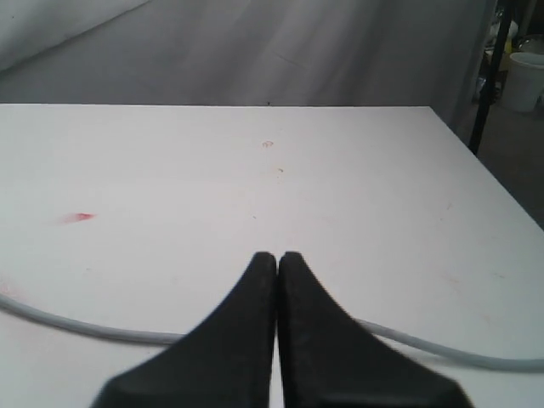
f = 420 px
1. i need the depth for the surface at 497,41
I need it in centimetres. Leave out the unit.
88.0
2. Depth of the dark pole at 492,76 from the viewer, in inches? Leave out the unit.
35.9
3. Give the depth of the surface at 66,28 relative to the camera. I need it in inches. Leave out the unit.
32.6
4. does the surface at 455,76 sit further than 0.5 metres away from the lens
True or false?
true
